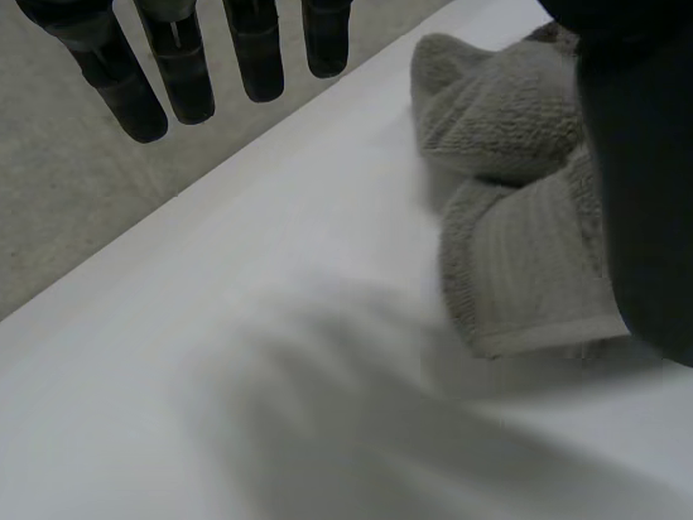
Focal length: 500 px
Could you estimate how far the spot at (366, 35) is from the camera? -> about 77.8 centimetres
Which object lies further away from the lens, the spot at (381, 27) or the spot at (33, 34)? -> the spot at (381, 27)
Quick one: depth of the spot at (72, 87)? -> about 54.3 centimetres
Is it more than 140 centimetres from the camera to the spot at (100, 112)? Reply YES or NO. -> NO
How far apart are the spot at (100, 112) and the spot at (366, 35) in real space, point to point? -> about 42.3 centimetres
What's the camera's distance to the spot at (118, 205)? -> about 59.1 centimetres
